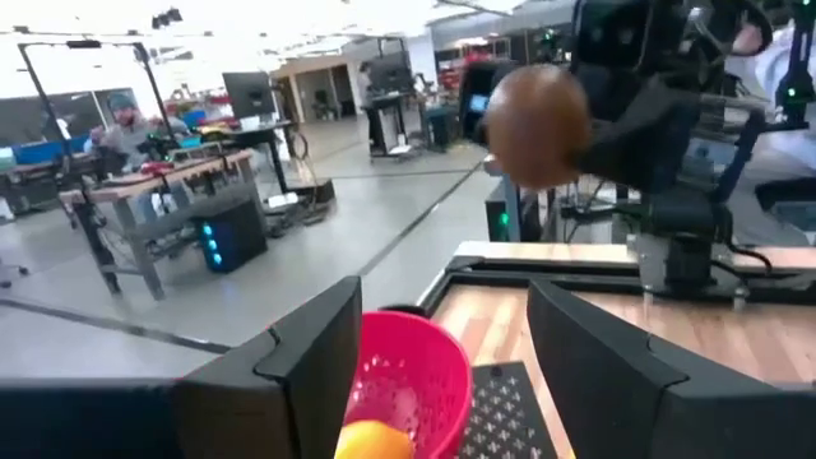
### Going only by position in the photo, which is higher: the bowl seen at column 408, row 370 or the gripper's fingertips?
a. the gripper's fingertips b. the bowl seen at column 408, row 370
a

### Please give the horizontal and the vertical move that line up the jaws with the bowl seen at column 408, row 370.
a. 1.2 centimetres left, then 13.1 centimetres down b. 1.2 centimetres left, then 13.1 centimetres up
a

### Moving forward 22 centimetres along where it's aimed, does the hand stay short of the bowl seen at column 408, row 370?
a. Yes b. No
b

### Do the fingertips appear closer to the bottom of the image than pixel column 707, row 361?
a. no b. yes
a

